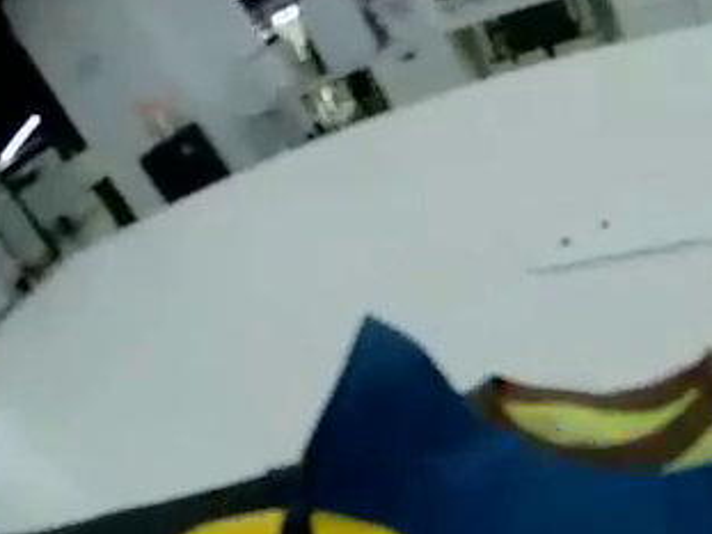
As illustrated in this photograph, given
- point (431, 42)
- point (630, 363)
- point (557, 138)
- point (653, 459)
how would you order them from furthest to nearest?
point (431, 42) → point (557, 138) → point (630, 363) → point (653, 459)

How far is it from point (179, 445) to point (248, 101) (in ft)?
8.219

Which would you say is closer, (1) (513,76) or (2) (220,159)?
(1) (513,76)

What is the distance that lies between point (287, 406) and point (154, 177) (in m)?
2.438

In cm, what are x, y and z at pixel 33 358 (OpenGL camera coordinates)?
(-60.0, -17.0, -74.2)

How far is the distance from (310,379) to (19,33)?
3.337 m

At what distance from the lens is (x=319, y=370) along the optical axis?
1.150 feet

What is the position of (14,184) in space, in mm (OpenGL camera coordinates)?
(-4252, 1112, -4897)

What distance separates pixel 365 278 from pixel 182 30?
8.307 feet

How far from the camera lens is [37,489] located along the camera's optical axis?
1.193 feet

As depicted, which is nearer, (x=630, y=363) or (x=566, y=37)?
(x=630, y=363)

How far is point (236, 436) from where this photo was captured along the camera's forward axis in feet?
1.059

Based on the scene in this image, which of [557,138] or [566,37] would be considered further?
[566,37]

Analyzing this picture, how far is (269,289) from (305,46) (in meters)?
2.145

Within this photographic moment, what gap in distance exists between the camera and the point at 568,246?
0.335 metres

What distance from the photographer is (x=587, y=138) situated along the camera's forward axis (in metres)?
0.460

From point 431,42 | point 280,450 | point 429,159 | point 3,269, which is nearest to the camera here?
point 280,450

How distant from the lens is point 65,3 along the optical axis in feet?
7.016

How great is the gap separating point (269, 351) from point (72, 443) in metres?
0.244

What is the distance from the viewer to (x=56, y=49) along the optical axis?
2.327 m

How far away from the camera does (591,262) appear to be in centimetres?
30.7

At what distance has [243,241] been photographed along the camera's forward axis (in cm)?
68.5

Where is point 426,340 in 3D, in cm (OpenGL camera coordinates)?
(4.9, -5.0, -32.5)
